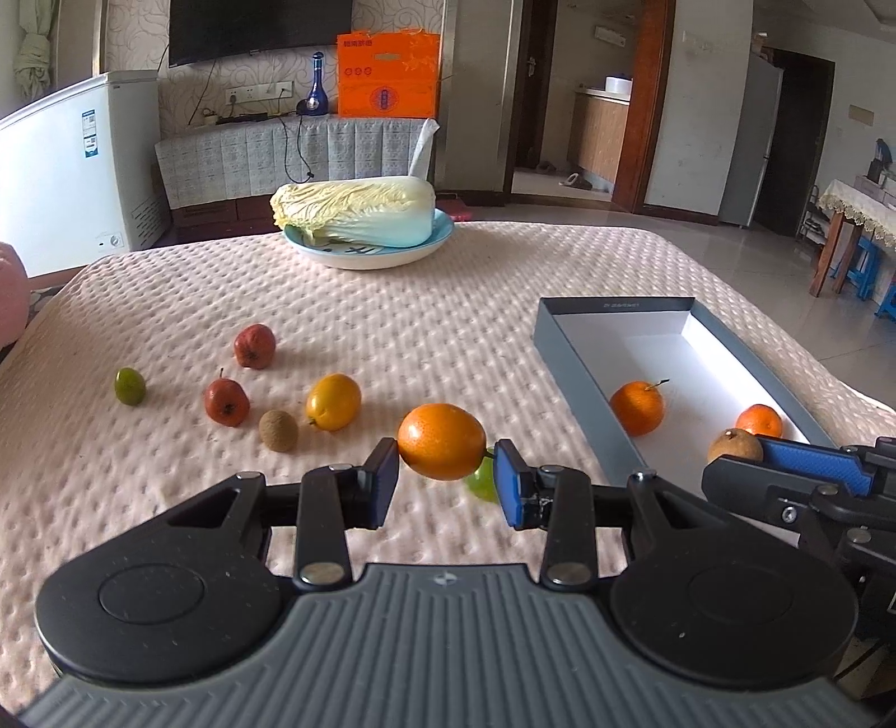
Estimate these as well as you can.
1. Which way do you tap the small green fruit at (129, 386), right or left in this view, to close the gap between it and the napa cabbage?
right
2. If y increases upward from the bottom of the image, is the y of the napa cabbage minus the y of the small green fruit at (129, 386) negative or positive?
positive
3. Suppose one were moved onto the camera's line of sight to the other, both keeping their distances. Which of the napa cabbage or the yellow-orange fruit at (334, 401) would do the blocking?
the yellow-orange fruit
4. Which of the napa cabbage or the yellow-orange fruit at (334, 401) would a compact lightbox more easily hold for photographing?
the yellow-orange fruit
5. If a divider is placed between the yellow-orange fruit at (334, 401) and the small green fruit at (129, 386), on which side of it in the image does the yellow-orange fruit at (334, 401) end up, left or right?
right
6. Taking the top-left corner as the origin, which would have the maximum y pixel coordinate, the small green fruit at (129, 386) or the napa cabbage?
the small green fruit
